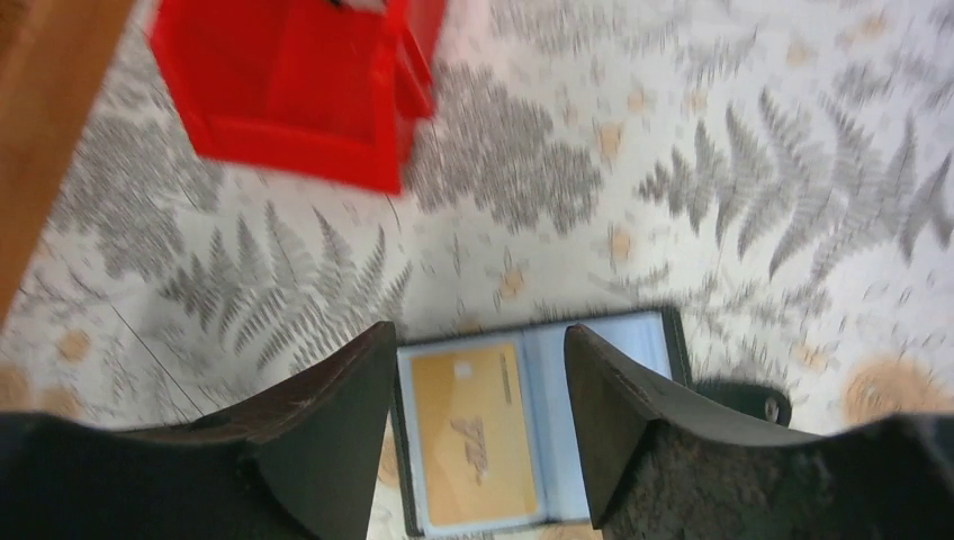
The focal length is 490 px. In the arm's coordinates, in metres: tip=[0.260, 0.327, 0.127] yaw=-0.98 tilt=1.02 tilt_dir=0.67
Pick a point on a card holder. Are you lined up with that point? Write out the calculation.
Card holder: at (482, 413)
Where the gripper would land if it went straight down: (507, 339)
Error right in the image ~ -0.013 m
Error up in the image ~ -0.038 m
Image right, in the arm's axes = (cos(yaw), sin(yaw)) = (cos(-0.98), sin(-0.98)) = (0.557, -0.830)
Image up, in the arm's axes = (-sin(yaw), cos(yaw)) = (0.830, 0.557)
Move = error right * image right + error up * image up = -0.013 * (0.557, -0.830) + (-0.038) * (0.830, 0.557) = (-0.039, -0.010) m
Target = tip + move = (0.260, 0.327) + (-0.039, -0.010) = (0.221, 0.317) m
Distance to move = sqrt((-0.039)**2 + (-0.010)**2) = 0.040 m
Lined up (within 0.02 m)? 0.040 >= 0.02, so no
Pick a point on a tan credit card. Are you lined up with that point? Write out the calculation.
Tan credit card: at (475, 447)
Where the gripper would land if it went straight down: (507, 339)
Error right in the image ~ -0.017 m
Error up in the image ~ -0.054 m
Image right, in the arm's axes = (cos(yaw), sin(yaw)) = (cos(-0.98), sin(-0.98)) = (0.557, -0.830)
Image up, in the arm's axes = (-sin(yaw), cos(yaw)) = (0.830, 0.557)
Move = error right * image right + error up * image up = -0.017 * (0.557, -0.830) + (-0.054) * (0.830, 0.557) = (-0.054, -0.016) m
Target = tip + move = (0.260, 0.327) + (-0.054, -0.016) = (0.206, 0.311) m
Distance to move = sqrt((-0.054)**2 + (-0.016)**2) = 0.056 m
Lined up (within 0.02 m)? 0.056 >= 0.02, so no
